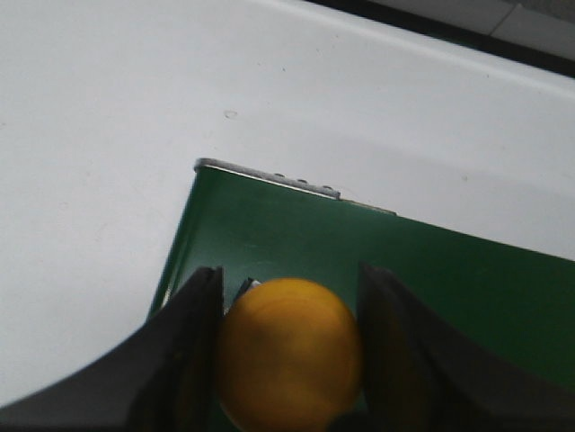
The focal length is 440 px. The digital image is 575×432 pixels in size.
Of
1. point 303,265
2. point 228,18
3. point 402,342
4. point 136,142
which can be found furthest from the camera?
point 228,18

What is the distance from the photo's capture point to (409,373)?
0.278 feet

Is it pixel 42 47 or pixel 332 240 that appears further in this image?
pixel 42 47

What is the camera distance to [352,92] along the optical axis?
0.340 m

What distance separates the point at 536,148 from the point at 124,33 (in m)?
0.326

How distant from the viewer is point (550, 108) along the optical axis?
358mm

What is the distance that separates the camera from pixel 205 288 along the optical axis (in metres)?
0.106

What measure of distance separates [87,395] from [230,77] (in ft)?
0.957

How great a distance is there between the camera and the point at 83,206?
0.290m

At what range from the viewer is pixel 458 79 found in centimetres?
35.6

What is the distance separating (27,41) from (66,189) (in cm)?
11.8

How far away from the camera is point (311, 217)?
0.234 meters

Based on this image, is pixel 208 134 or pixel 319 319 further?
pixel 208 134

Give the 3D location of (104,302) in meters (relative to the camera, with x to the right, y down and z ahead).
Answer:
(-0.114, 0.066, 0.274)

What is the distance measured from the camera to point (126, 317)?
273 mm

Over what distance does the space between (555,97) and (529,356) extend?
0.231 metres

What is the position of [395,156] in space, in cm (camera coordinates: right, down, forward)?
(8.0, -3.0, 32.7)

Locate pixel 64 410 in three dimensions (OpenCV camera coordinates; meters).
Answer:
(-0.031, 0.029, 0.061)

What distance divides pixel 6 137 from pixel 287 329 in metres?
0.275

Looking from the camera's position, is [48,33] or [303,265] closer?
[303,265]

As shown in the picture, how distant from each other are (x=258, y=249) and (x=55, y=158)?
16.6 centimetres

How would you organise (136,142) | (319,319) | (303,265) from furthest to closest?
(136,142)
(303,265)
(319,319)

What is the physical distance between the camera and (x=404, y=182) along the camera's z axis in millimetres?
322
